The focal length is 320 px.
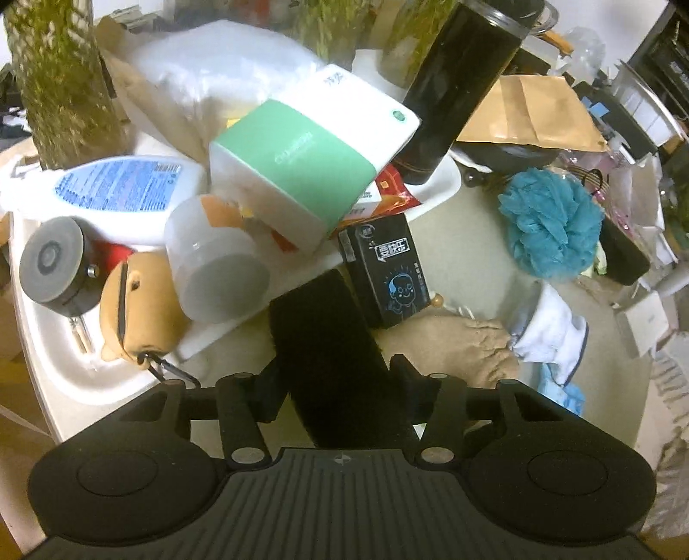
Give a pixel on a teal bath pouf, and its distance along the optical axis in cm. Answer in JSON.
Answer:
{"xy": [551, 224], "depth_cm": 25.1}

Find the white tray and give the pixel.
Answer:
[65,380]

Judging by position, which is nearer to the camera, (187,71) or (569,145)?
(187,71)

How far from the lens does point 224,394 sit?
8.7 centimetres

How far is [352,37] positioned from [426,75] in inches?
3.83

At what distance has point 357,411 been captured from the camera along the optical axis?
11.4cm

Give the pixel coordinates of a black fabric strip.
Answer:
(328, 340)

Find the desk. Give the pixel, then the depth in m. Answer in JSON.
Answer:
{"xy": [481, 224], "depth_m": 0.312}

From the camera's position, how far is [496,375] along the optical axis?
21.5 cm

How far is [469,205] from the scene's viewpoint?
32.0 cm

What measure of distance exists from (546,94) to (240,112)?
1.182ft

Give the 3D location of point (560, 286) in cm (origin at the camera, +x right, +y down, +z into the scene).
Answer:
(25.9, 0.1, 31.4)

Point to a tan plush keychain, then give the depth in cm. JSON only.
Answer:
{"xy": [137, 306], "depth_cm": 13.9}

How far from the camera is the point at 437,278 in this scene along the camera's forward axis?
0.26 m

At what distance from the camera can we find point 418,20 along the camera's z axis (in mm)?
324

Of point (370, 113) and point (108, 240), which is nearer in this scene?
point (108, 240)

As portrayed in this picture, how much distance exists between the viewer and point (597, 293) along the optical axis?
1.085 ft

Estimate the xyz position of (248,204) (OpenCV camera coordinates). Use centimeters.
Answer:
(-5.6, -4.9, 18.4)

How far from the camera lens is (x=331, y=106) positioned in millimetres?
186

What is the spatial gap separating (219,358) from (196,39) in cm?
27.2

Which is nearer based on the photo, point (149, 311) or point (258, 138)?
point (149, 311)

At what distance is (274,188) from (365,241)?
0.230 ft
